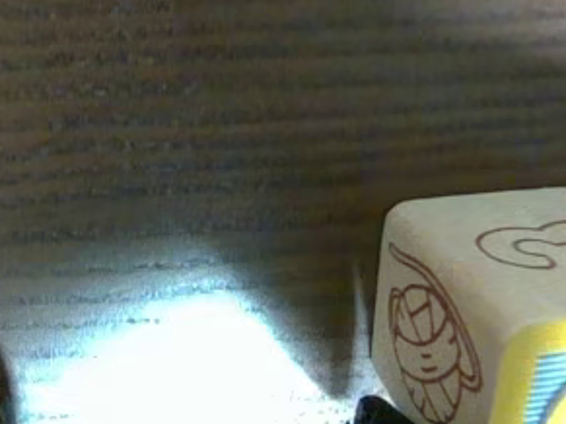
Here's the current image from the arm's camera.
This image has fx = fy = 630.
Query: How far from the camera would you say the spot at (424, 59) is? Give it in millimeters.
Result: 86mm
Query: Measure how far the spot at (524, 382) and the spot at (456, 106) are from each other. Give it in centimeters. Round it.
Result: 4cm
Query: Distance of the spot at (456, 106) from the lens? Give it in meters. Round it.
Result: 0.09m
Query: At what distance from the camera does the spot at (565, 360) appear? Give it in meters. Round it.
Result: 0.07m
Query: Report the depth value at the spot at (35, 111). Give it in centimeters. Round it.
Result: 7cm
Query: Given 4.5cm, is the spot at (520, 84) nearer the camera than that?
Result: No
